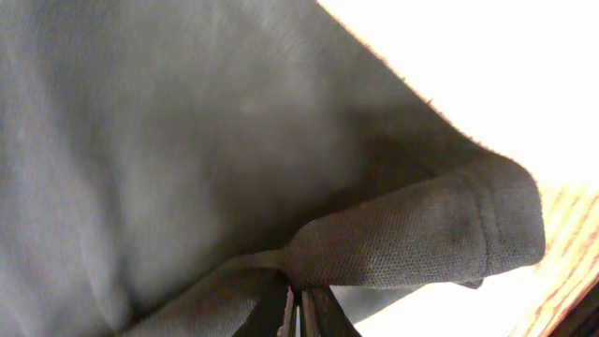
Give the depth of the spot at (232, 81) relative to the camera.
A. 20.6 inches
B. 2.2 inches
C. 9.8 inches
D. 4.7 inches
D

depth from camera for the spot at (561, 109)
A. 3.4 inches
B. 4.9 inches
B

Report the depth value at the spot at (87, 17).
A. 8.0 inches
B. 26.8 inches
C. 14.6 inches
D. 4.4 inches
D

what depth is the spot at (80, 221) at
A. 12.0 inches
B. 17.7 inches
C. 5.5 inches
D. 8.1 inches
C

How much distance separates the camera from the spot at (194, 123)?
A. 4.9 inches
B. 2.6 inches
A

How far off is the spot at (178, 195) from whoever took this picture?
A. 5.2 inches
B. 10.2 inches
A

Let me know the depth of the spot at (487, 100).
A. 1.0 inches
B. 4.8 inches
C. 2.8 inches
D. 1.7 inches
B

